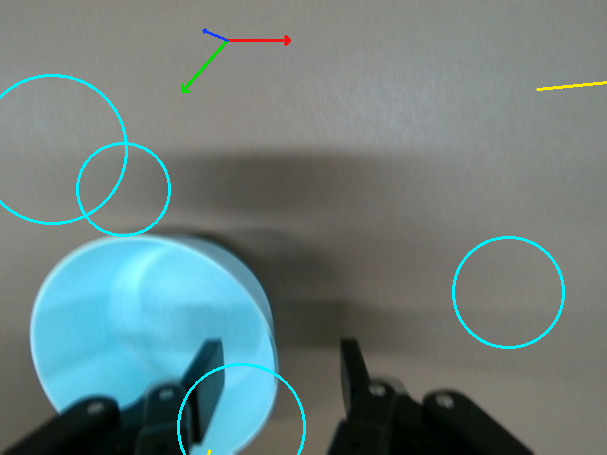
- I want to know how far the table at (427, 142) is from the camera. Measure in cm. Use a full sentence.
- The z-distance from the camera to the table at (427, 142) is 18.2 cm.
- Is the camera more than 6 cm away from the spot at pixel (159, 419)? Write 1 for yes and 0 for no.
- 1
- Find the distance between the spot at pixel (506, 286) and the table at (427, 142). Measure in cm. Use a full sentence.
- The spot at pixel (506, 286) and the table at (427, 142) are 8.8 cm apart.
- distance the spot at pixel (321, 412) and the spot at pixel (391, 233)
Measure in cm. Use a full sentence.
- distance from the spot at pixel (321, 412) to the spot at pixel (391, 233) is roughly 11.7 cm
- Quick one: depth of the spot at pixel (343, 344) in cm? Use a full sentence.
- Relative to the camera, the spot at pixel (343, 344) sits at a depth of 15.9 cm.
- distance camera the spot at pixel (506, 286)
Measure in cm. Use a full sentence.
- Relative to the camera, the spot at pixel (506, 286) sits at a depth of 19.3 cm.
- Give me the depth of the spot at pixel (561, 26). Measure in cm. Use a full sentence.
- The distance from the camera to the spot at pixel (561, 26) comes out to 16.6 cm.
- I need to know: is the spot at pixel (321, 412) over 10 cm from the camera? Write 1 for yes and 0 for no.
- 1
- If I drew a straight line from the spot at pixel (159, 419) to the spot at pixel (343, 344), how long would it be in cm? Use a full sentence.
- The 3D distance between the spot at pixel (159, 419) and the spot at pixel (343, 344) comes to 8.1 cm.
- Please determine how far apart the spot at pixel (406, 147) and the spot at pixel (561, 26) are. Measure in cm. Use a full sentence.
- The direct distance between the spot at pixel (406, 147) and the spot at pixel (561, 26) works out to 8.6 cm.
